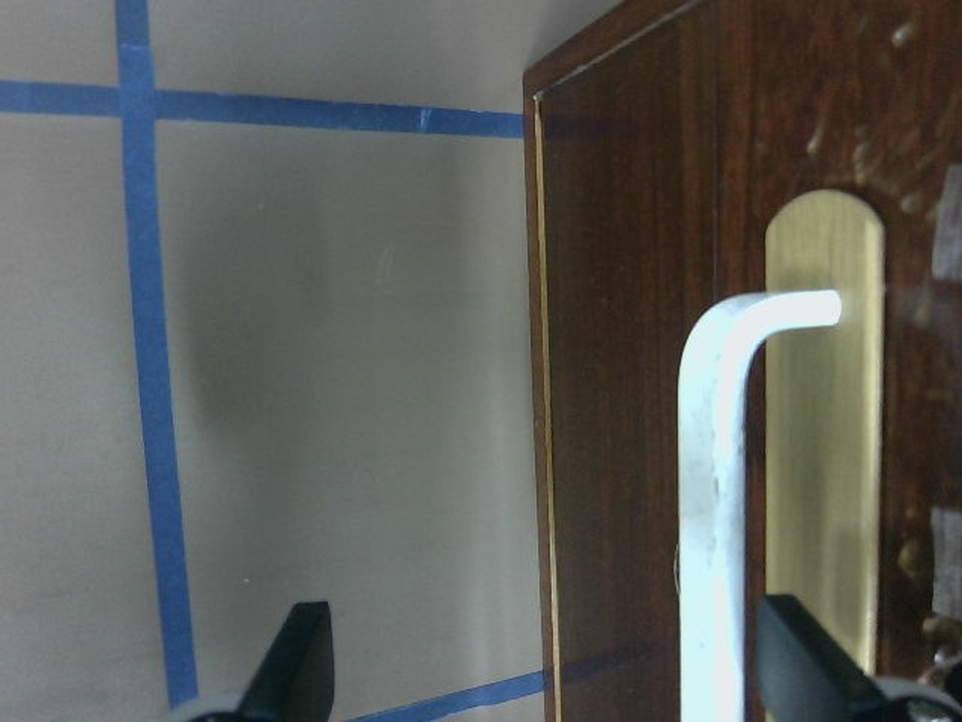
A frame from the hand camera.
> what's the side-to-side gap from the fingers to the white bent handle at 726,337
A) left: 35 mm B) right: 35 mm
B)
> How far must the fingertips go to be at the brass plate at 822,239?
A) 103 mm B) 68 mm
A)
